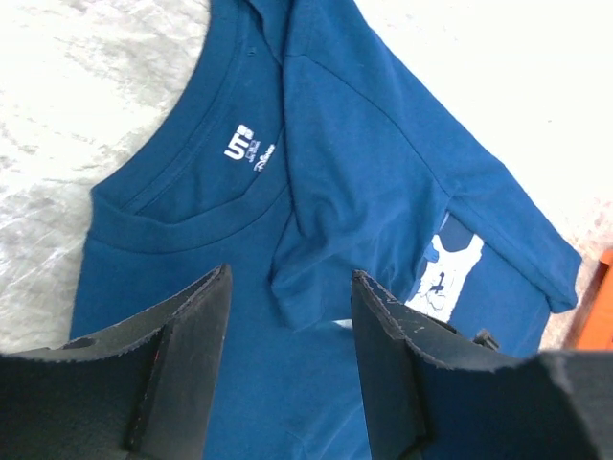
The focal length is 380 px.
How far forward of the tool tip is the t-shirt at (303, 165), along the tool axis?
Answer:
approximately 120 mm
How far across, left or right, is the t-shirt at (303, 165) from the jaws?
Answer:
right by 3 mm
